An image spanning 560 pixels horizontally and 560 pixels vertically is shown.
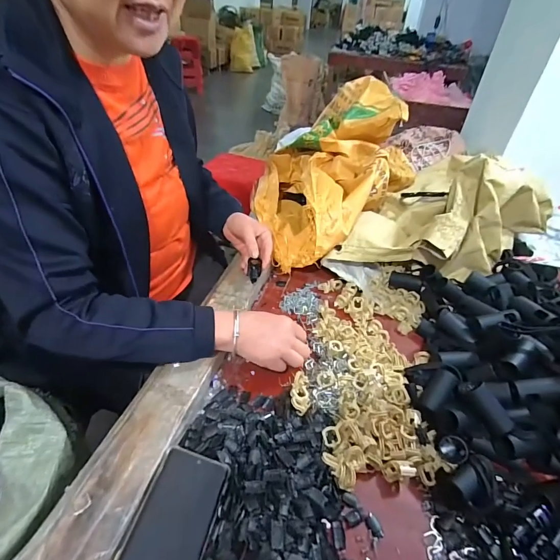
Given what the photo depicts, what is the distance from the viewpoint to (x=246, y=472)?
397 mm

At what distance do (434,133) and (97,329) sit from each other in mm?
1169

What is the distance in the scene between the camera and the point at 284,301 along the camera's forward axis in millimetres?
667

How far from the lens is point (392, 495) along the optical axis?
1.395 ft

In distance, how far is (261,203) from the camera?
2.550 ft

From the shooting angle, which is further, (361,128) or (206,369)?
(361,128)

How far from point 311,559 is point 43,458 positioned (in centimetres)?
32.4

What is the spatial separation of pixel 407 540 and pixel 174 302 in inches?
15.81

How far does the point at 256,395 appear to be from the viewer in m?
0.511

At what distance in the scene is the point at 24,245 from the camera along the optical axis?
39.3 centimetres

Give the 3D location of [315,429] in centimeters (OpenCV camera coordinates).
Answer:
(4.6, 19.2, 44.8)

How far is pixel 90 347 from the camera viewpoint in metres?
0.439

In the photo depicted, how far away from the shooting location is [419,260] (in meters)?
0.694

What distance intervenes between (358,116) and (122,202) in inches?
24.97

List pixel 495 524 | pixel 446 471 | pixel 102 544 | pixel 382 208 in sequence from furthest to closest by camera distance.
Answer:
1. pixel 382 208
2. pixel 446 471
3. pixel 495 524
4. pixel 102 544

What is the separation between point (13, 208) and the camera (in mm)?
380

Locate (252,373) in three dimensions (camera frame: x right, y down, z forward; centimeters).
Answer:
(-4.3, 14.6, 54.4)

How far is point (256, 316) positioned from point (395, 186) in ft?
1.791

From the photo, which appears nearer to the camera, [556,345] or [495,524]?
[495,524]

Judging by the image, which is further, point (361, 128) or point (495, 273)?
point (361, 128)

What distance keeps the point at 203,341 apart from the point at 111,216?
208 mm

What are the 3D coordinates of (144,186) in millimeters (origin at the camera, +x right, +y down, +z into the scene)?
(-202, -140, 523)

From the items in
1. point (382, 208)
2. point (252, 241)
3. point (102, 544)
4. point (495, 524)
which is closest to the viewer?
point (102, 544)
